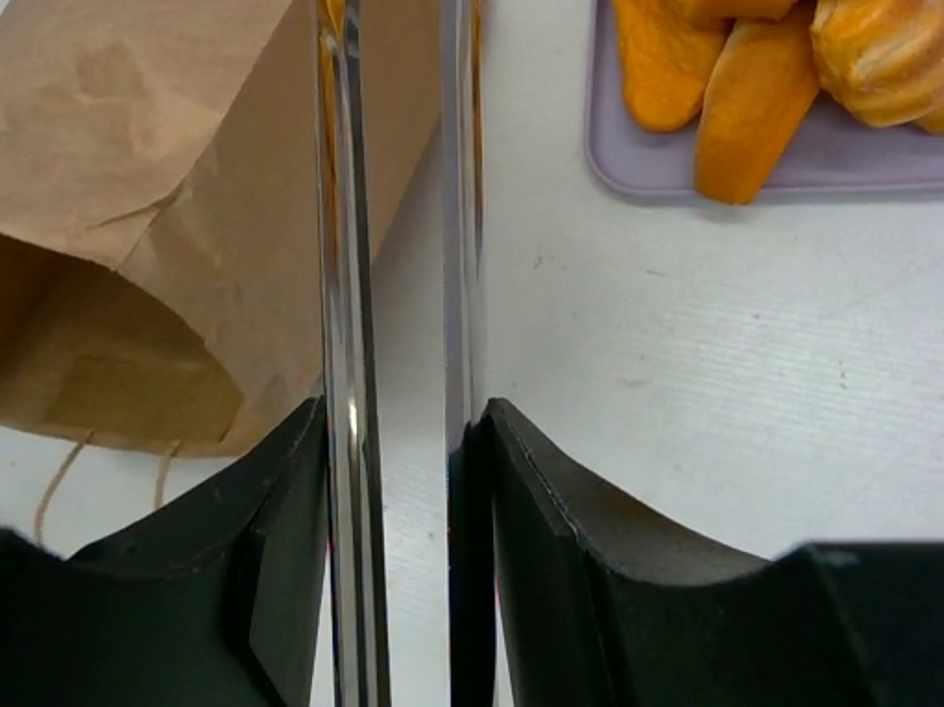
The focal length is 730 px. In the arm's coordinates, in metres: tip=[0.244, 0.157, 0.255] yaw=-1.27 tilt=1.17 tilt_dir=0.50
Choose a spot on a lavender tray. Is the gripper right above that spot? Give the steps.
Lavender tray: pixel (835, 154)
Spot straight below the gripper: (611, 437)
Offset right in the picture: about 0.117 m
Offset up in the picture: about 0.133 m
Picture right, in the arm's axes = (cos(yaw), sin(yaw)) = (cos(-1.27), sin(-1.27)) = (0.296, -0.955)
Picture up, in the arm's axes = (-sin(yaw), cos(yaw)) = (0.955, 0.296)
Move = offset right * picture right + offset up * picture up = 0.117 * (0.296, -0.955) + 0.133 * (0.955, 0.296) = (0.162, -0.072) m
Target = tip + move = (0.244, 0.157) + (0.162, -0.072) = (0.406, 0.085) m
Distance to move = sqrt(0.162^2 + (-0.072)^2) = 0.177 m
Lined up (within 0.02 m)? 0.177 >= 0.02, so no
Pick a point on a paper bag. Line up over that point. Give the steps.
Paper bag: pixel (150, 85)
Spot straight below the gripper: (611, 437)
Offset right in the picture: about -0.115 m
Offset up in the picture: about 0.112 m
Picture right, in the arm's axes = (cos(yaw), sin(yaw)) = (cos(-1.27), sin(-1.27)) = (0.296, -0.955)
Picture up, in the arm's axes = (-sin(yaw), cos(yaw)) = (0.955, 0.296)
Move = offset right * picture right + offset up * picture up = -0.115 * (0.296, -0.955) + 0.112 * (0.955, 0.296) = (0.073, 0.143) m
Target = tip + move = (0.244, 0.157) + (0.073, 0.143) = (0.317, 0.300) m
Distance to move = sqrt(0.073^2 + 0.143^2) = 0.161 m
Already lined up (within 0.02 m)? 0.161 >= 0.02, so no
